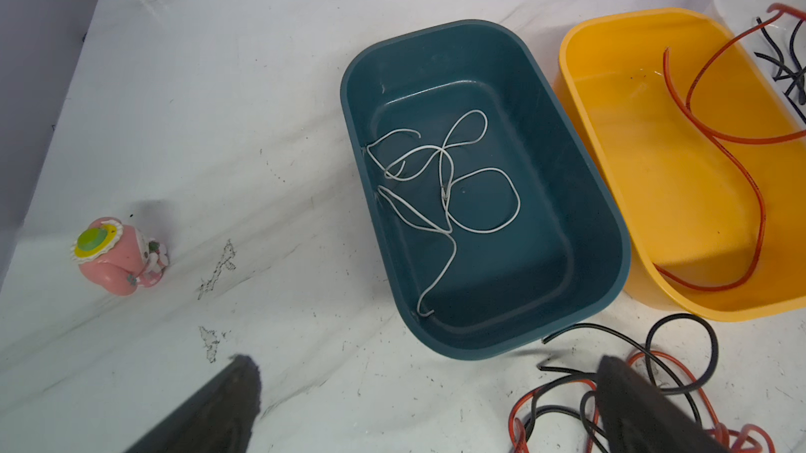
<question>Gust hitting the pink figurine near (x=124, y=261) on its centre-facing side: would it move left or right in the photo?
A) right B) left</question>
<answer>B</answer>
<question>Seen through the back of a slide of this image, which side holds the teal bin near (x=535, y=276), left or right?
A) left B) right</question>
<answer>A</answer>
